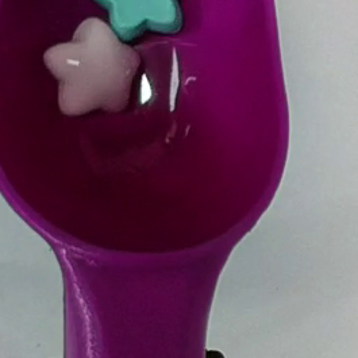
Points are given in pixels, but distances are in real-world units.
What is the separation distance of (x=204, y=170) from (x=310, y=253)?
313mm

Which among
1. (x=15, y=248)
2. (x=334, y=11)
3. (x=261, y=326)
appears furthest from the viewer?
(x=334, y=11)

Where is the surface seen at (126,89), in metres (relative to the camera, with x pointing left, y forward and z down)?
(0.012, 0.107, -0.021)

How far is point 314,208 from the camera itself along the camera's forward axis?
1.257 ft

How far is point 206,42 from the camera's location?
104mm

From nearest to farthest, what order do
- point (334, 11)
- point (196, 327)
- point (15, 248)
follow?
point (196, 327)
point (15, 248)
point (334, 11)

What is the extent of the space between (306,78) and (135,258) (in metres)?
0.351

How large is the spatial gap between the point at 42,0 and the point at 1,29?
19 millimetres

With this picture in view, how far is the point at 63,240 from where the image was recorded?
0.065m

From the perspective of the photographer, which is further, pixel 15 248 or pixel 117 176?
pixel 15 248

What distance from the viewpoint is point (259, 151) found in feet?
0.273

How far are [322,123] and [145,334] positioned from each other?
35.4 cm

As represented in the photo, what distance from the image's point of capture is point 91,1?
10.5 cm

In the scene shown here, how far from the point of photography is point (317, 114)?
0.387 meters

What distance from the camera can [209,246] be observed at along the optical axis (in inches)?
2.74

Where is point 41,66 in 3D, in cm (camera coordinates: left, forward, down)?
(2.9, 9.4, -2.4)

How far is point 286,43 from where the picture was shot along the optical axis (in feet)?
1.236

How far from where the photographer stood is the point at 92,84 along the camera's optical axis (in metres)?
0.101

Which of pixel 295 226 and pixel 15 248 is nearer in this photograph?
pixel 15 248

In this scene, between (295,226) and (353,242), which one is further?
(353,242)

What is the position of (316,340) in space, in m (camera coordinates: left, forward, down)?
(-0.124, 0.385, 0.142)

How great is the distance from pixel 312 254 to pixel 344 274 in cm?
4.6
